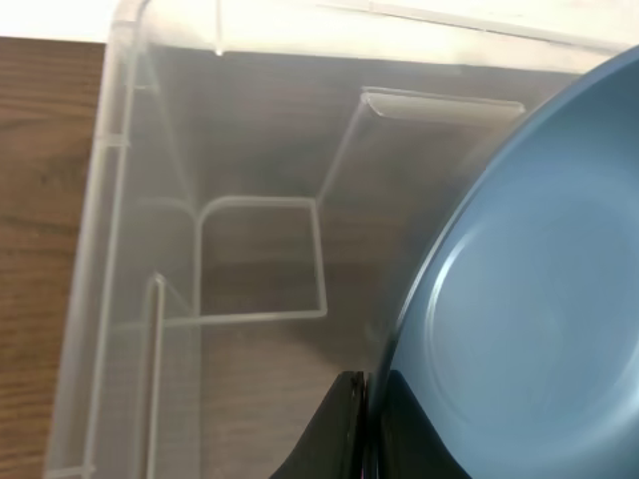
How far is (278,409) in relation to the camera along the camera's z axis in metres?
0.227

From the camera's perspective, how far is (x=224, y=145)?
0.939 ft

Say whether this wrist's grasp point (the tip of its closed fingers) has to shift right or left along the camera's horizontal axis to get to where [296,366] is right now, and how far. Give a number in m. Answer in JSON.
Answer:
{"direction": "left", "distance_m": 0.020}

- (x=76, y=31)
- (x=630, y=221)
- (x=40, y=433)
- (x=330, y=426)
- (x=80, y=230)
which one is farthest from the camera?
(x=76, y=31)

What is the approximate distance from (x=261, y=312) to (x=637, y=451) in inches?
7.14

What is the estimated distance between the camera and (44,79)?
281 mm

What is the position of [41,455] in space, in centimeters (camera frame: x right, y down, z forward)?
(-12.1, 9.5, 20.0)

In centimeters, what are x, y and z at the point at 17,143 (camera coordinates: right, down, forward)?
(-17.0, -5.5, 26.0)

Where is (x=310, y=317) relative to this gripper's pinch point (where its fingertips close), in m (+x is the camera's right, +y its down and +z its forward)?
(-0.013, 0.011, 0.155)

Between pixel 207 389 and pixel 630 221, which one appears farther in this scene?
pixel 207 389

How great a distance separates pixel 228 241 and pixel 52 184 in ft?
0.329

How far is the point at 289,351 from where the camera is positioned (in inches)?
9.44

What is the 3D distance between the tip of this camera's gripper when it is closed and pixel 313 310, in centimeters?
15.8

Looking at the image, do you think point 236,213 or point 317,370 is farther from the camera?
point 236,213

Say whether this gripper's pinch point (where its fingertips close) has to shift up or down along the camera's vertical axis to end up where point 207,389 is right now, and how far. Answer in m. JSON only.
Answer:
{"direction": "down", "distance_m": 0.042}

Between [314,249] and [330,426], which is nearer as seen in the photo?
[330,426]

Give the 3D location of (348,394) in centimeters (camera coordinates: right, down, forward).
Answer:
(0.5, 2.9, 8.1)

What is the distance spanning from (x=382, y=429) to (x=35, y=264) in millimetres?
227

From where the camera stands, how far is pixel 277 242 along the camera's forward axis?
0.873 feet

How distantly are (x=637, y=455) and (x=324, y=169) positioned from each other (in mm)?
225

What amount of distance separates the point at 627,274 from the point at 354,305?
151 millimetres

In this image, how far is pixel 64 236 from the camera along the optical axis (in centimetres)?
24.3

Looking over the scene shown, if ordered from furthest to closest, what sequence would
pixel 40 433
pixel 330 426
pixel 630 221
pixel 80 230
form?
pixel 80 230
pixel 40 433
pixel 630 221
pixel 330 426

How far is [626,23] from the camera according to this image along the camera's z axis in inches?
14.08

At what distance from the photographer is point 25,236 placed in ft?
0.784

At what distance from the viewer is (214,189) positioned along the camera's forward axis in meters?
0.272

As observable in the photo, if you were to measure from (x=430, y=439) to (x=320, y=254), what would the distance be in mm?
206
